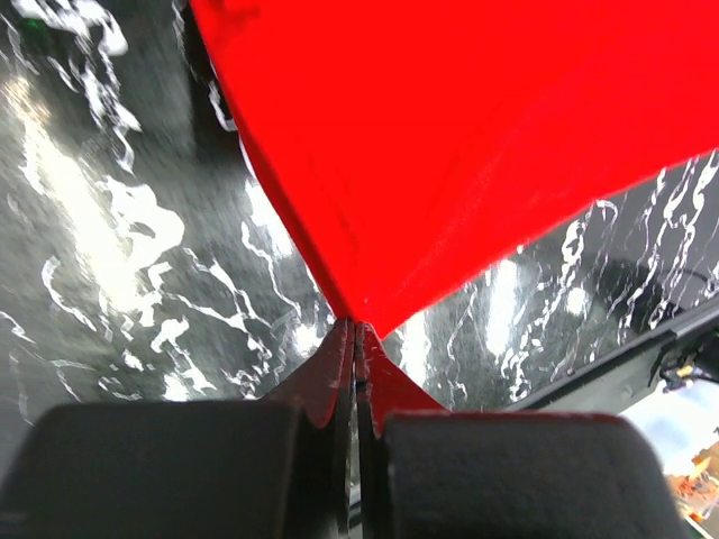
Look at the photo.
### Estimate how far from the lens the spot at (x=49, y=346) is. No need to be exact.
Approx. 21 centimetres

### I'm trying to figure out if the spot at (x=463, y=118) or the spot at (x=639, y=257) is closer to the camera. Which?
The spot at (x=463, y=118)

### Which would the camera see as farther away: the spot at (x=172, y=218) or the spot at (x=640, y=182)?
The spot at (x=640, y=182)

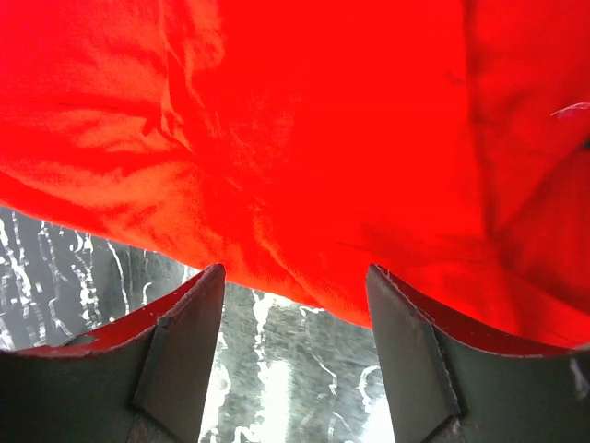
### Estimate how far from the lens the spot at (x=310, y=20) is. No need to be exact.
Approx. 18 centimetres

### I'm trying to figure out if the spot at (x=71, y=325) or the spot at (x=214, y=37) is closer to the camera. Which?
The spot at (x=214, y=37)

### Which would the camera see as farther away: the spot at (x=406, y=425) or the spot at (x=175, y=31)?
The spot at (x=175, y=31)

